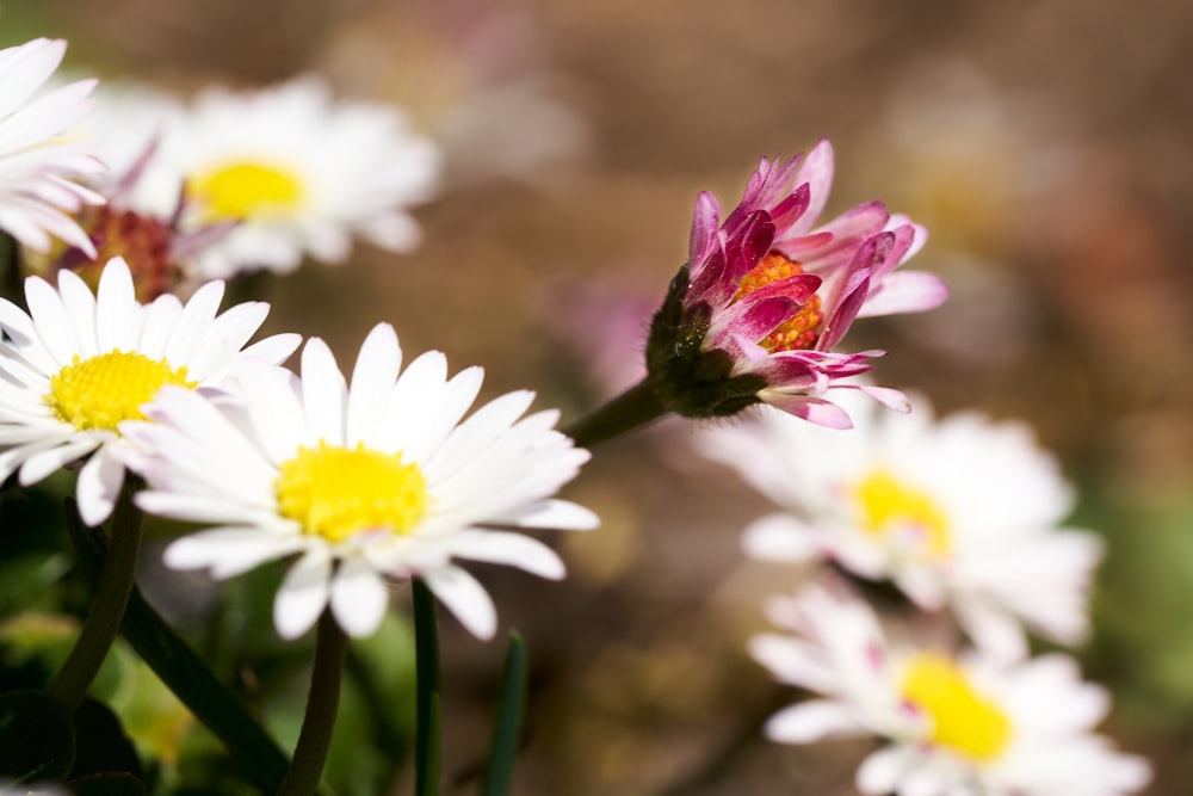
- Check whether the pink flower seen at (784,296) measures more than 1.3 inches from side to side.
- no
